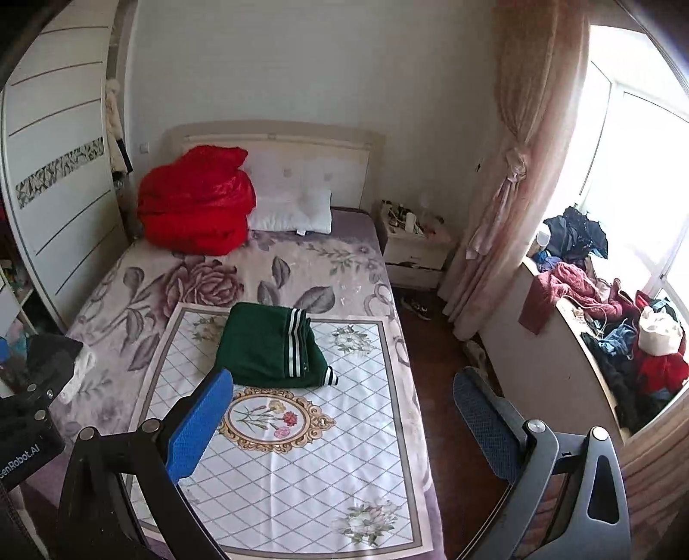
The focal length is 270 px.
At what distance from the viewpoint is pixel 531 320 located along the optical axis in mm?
1283

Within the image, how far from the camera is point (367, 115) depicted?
1524mm

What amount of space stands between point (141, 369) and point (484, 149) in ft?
8.390

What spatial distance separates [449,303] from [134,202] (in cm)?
273.5

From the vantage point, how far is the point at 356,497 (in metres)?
0.645

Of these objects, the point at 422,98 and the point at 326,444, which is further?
the point at 422,98

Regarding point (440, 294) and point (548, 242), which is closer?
point (548, 242)

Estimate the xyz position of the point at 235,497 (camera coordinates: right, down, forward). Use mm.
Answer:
(-332, 621, 566)

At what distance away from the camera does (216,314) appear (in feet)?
3.511

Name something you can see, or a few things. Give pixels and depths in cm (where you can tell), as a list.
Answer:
- nightstand (414, 247): 197.1 cm
- window ledge (580, 321)

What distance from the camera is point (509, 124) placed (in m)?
1.144

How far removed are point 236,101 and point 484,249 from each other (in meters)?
1.962

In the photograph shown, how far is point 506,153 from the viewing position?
3.921ft

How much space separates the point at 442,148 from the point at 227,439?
2150 millimetres

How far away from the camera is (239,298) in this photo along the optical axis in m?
1.170

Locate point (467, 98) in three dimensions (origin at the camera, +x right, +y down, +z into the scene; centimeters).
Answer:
(89.7, -142.2, 140.4)

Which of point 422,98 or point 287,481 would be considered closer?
point 287,481

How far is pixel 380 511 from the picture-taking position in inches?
24.29
